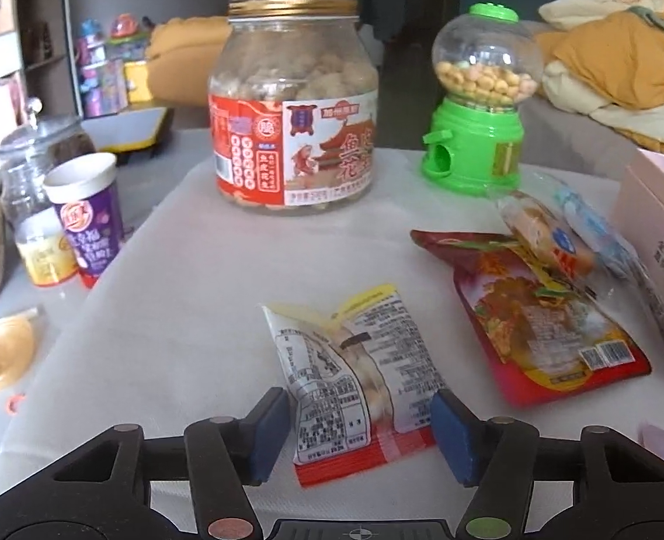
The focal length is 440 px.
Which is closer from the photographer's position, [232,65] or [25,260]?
[232,65]

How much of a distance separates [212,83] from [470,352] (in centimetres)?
22.8

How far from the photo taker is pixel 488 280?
0.658 feet

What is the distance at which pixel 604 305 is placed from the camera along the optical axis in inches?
8.15

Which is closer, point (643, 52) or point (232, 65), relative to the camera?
point (232, 65)

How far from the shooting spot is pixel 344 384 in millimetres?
142

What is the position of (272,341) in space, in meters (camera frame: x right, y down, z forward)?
(-0.027, 0.032, 0.195)

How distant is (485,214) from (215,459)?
264 millimetres

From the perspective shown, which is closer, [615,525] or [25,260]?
[615,525]

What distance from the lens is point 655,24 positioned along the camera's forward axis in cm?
76.3

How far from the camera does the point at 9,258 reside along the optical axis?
0.460 m

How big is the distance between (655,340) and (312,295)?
0.190m

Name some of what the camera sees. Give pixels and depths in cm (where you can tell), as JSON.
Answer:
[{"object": "green plastic candy dispenser", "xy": [480, 98], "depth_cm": 29.1}, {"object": "round clear jar", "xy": [294, 110]}, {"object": "white cloth-covered table", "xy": [171, 332], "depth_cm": 19.8}, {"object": "crinkly foil snack packet", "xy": [358, 373], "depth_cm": 14.4}]

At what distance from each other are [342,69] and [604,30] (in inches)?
37.92

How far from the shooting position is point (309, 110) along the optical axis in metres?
0.248

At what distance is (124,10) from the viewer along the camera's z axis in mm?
2587

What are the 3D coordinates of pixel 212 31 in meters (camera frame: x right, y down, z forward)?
(-0.413, -0.813, 1.291)

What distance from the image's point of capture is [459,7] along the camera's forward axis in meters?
1.278
